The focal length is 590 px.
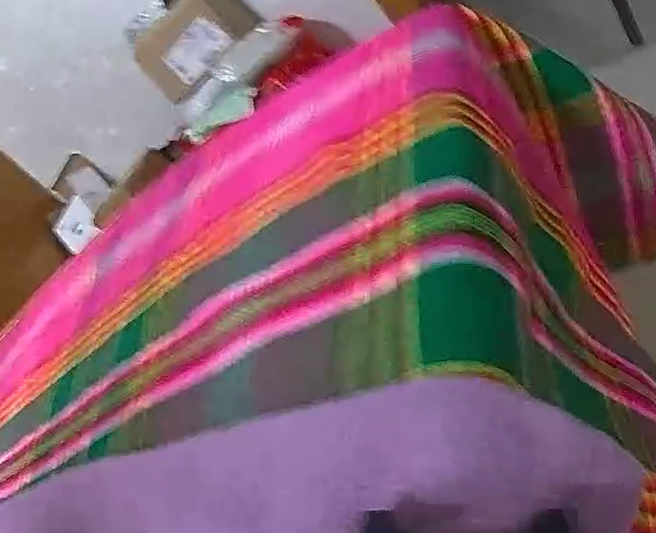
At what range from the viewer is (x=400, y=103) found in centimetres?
25.2

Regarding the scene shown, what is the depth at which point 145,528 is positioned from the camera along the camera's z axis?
0.592ft

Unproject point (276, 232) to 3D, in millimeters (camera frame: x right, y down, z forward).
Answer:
(-22, -15, 247)

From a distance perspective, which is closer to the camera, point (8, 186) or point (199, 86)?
point (199, 86)

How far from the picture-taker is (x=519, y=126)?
25.9 centimetres

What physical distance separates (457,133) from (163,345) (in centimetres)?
15.6

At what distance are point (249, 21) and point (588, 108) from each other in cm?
86.6

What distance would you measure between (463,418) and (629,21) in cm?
147.1

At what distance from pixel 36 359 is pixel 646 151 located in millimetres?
483

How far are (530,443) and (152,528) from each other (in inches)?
5.19

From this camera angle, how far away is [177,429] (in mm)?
208

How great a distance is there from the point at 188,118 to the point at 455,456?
105.7 cm

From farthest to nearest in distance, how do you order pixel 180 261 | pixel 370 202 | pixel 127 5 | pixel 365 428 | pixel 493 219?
pixel 127 5, pixel 180 261, pixel 370 202, pixel 493 219, pixel 365 428

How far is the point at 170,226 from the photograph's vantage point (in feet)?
1.15

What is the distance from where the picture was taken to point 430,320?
0.15 meters

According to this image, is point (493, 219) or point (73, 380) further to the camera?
point (73, 380)

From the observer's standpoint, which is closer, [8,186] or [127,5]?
[127,5]

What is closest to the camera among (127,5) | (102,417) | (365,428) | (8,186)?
(365,428)

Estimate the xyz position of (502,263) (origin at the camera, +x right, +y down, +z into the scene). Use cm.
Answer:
(5.1, -0.1, 16.6)

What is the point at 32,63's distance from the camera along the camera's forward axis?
46.48 inches

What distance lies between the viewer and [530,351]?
0.15m

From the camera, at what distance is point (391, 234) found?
19.1 centimetres

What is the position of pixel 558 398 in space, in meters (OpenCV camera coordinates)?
(0.063, 0.036, 0.149)
